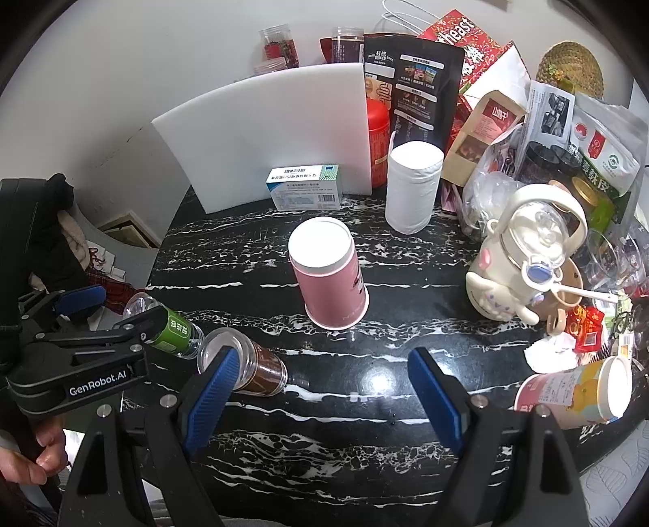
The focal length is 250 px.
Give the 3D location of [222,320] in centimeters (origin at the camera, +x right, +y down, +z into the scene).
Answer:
(-15.3, 6.3, 35.9)

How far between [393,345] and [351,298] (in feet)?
0.299

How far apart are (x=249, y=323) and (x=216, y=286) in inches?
3.85

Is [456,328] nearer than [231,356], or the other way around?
[231,356]

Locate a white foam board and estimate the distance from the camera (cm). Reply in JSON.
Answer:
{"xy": [268, 138], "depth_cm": 34.3}

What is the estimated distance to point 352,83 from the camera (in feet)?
0.789

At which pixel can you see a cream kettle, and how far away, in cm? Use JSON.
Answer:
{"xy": [523, 251], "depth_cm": 17.6}

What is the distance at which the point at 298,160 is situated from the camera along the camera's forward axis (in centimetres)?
38.3

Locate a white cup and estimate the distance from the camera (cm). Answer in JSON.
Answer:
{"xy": [412, 187], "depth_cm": 29.2}

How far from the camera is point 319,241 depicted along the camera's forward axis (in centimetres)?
22.8

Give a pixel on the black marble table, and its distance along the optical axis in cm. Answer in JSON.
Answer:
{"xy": [406, 284], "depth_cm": 33.7}

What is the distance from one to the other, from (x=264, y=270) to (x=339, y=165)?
0.697 ft

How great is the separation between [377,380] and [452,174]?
1.067 ft

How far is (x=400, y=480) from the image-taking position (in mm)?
214

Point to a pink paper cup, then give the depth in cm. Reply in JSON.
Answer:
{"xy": [331, 280], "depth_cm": 23.0}

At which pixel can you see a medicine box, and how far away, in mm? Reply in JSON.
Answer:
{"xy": [306, 193], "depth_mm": 397}

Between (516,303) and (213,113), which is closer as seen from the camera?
(516,303)

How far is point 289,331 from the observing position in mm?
333

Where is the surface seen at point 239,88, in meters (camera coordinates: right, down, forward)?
(-0.115, -0.267, 0.257)

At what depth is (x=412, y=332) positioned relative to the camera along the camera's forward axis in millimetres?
304

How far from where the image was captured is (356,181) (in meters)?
0.406

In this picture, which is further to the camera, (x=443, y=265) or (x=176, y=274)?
(x=176, y=274)

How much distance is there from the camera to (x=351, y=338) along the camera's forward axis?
0.315 m
